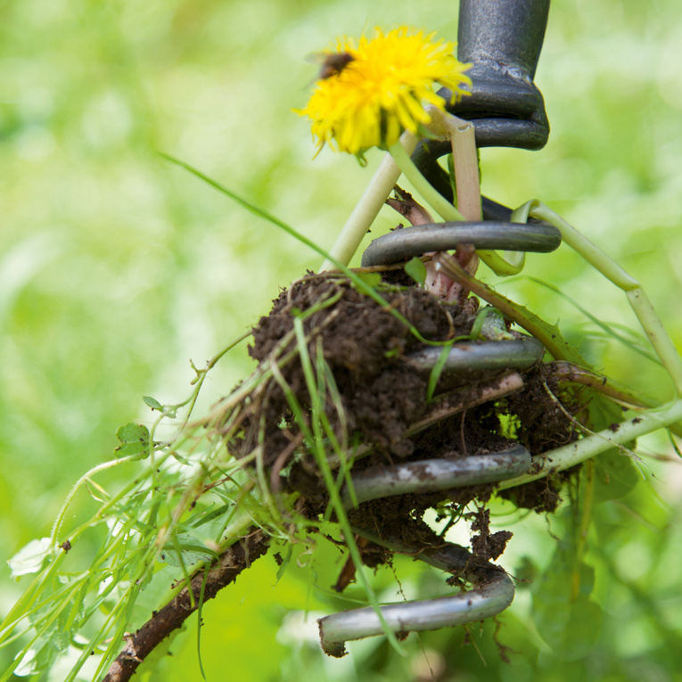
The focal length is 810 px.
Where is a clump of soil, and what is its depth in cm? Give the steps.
Pixel: (388, 402)
Opposite edges: (251, 346), (556, 490)
Size in the image = √((556 − 251)² + (490 − 346)²) = 337 px
Real size ≈ 8.5 cm
Distance from the camera = focal length × real size ÷ size in the image = 810 × 8.5 ÷ 337 = 20.4 cm
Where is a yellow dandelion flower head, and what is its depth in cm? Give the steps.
Pixel: (382, 89)
Opposite edges: (312, 127), (455, 46)
Size in the image = √((455 − 312)² + (127 − 46)²) = 164 px
Real size ≈ 4.0 cm
Distance from the camera = focal length × real size ÷ size in the image = 810 × 4.0 ÷ 164 = 19.8 cm
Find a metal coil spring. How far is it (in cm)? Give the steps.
Pixel: (443, 467)
Opposite edges: (407, 631), (486, 200)
Size in the image = √((486 − 407)² + (631 − 200)²) = 438 px
Real size ≈ 11.2 cm
Distance from the camera = focal length × real size ÷ size in the image = 810 × 11.2 ÷ 438 = 20.7 cm
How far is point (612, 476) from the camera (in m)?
0.30
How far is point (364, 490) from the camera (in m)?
0.20
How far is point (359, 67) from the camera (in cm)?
19.7
